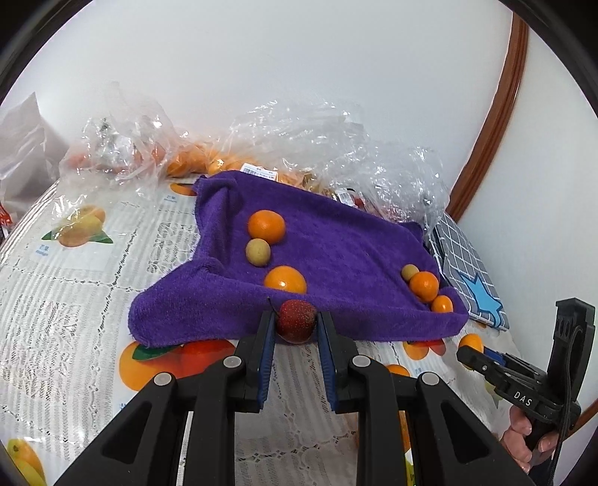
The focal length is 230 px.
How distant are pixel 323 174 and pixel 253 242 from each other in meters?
0.25

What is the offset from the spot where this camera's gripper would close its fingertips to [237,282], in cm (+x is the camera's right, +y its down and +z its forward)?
(-3.7, -2.0, 1.5)

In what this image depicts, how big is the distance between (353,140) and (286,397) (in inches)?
17.62

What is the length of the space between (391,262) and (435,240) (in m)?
0.18

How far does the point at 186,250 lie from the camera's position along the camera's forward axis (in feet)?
0.65

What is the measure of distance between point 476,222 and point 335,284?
25.77 inches

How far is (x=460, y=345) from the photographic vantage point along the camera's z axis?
0.615ft

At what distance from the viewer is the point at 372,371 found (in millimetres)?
73

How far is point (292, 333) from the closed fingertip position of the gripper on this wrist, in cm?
1.7

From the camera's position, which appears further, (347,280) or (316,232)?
(316,232)

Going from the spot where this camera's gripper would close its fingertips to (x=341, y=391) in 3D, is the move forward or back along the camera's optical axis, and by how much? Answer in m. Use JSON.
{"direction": "back", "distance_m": 0.060}

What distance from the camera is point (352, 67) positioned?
1.110 ft

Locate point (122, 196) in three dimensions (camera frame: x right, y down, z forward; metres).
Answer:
(-0.206, -0.075, 0.208)

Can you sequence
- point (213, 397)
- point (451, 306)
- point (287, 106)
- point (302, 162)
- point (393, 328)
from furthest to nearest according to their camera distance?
1. point (302, 162)
2. point (287, 106)
3. point (451, 306)
4. point (393, 328)
5. point (213, 397)

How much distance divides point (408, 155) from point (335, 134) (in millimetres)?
148

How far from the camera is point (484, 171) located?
1.710 ft

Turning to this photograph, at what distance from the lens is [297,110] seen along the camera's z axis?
0.34m

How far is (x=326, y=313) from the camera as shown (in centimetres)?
11.7

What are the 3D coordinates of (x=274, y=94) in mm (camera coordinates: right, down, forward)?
(-40, -310, 351)

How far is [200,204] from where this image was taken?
0.22 meters

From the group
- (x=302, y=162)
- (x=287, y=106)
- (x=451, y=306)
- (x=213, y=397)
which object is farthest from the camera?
(x=302, y=162)

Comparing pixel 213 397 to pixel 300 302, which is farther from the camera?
pixel 300 302

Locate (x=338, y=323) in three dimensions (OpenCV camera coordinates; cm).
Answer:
(3.3, 5.1, 17.4)

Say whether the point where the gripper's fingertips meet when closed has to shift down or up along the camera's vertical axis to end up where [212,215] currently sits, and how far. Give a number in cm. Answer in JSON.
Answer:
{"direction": "up", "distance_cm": 7.4}

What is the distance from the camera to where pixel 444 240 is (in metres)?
0.40

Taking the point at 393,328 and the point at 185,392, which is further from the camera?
the point at 393,328

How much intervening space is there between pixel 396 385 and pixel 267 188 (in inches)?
11.34
